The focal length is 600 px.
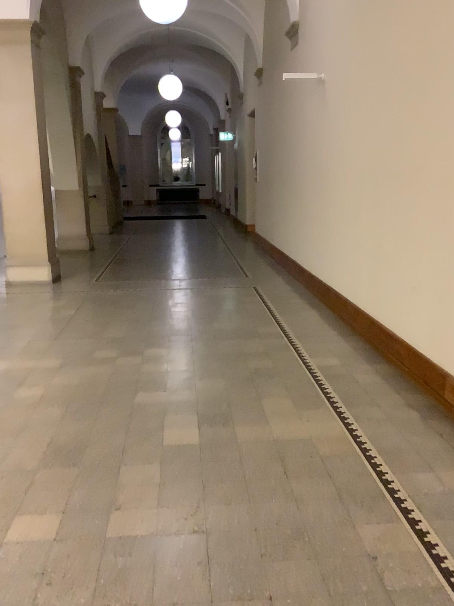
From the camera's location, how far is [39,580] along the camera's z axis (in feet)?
7.01

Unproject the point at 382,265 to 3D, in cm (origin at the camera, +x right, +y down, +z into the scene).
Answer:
(122, -29, 475)

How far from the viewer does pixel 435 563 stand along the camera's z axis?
2.21 metres

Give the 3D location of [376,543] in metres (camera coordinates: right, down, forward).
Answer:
(0.57, 0.92, 2.34)

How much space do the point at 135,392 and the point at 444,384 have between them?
190cm

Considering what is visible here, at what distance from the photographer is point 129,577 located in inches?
84.7

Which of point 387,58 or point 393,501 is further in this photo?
point 387,58

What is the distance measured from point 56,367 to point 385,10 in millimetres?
3606

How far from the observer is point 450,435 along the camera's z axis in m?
3.22

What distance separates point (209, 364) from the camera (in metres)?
4.47

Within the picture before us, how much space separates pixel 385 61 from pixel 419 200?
1.29 meters

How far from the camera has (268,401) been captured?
377 centimetres

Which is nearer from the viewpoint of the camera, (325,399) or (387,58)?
(325,399)

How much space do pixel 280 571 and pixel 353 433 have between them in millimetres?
1250

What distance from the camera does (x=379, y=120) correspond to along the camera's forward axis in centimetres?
473

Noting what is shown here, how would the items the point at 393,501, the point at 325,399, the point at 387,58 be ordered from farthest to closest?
1. the point at 387,58
2. the point at 325,399
3. the point at 393,501

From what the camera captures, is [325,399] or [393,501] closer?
[393,501]

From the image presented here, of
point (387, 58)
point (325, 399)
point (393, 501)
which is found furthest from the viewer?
point (387, 58)

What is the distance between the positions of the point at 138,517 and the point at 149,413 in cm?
111

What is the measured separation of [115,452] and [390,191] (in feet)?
9.10

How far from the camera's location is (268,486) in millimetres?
2766

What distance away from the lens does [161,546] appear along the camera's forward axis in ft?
7.65

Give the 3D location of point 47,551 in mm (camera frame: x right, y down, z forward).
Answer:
(-679, 942, 2295)
